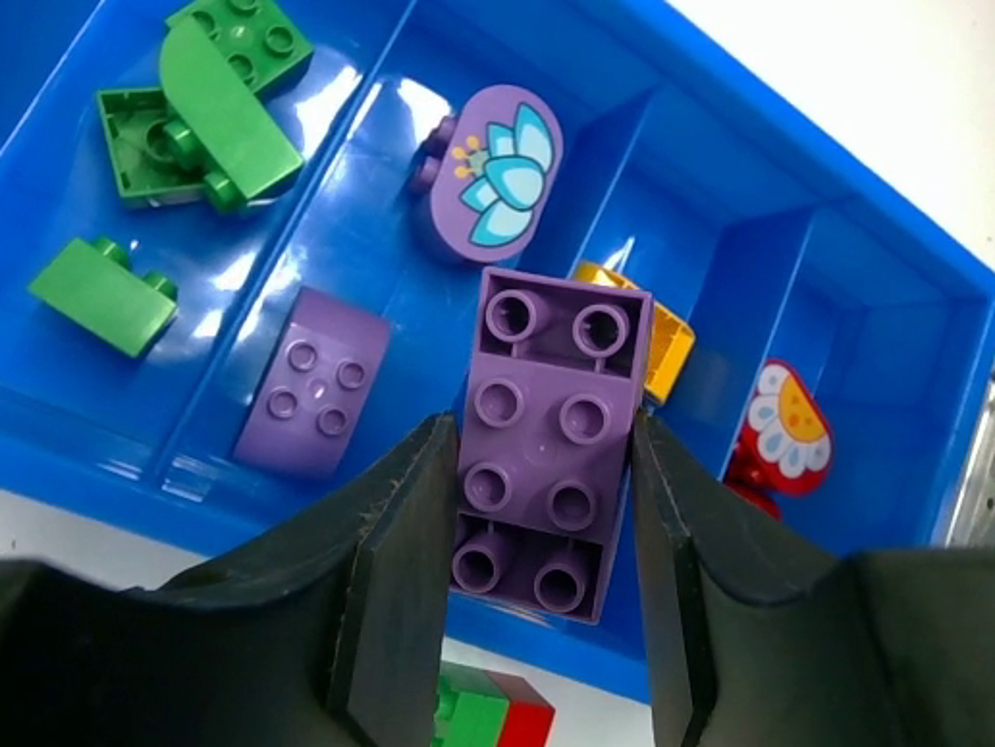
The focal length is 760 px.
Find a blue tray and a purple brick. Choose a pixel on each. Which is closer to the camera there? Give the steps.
Blue tray: at (791, 244), depth ≈ 29.5 cm
Purple brick: at (311, 394), depth ≈ 23.9 cm
Depths: 23.9 < 29.5
Closer: purple brick
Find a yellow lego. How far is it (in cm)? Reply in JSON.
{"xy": [672, 334], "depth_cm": 30.1}
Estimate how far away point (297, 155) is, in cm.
20.9
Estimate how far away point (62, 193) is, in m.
0.23
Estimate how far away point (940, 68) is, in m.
0.42
